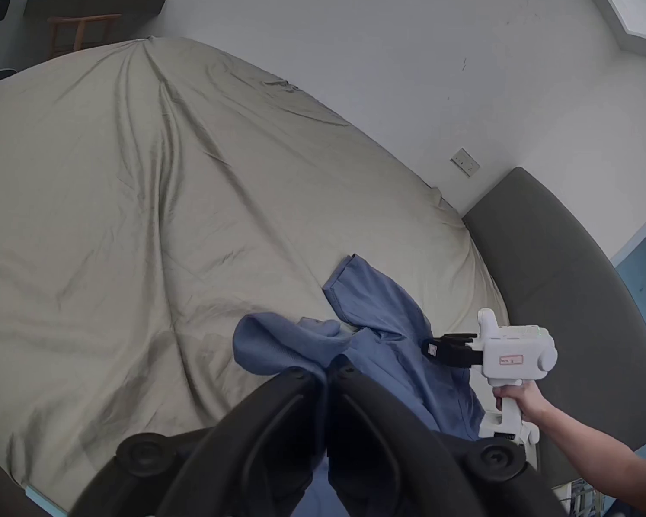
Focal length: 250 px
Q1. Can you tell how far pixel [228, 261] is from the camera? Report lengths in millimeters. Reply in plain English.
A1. Measured from the camera, pixel [228, 261] is 316 mm away.

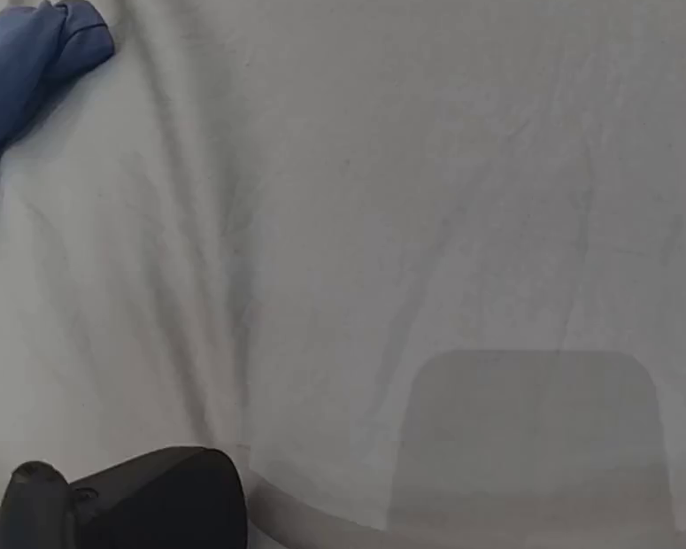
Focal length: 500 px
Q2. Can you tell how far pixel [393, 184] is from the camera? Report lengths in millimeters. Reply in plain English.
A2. Measured from the camera, pixel [393, 184] is 128 mm away.

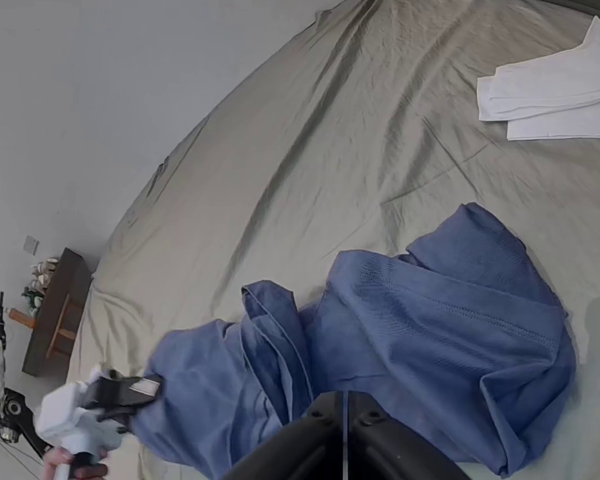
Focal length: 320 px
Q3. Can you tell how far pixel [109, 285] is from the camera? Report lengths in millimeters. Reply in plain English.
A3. Measured from the camera, pixel [109, 285] is 1118 mm away.

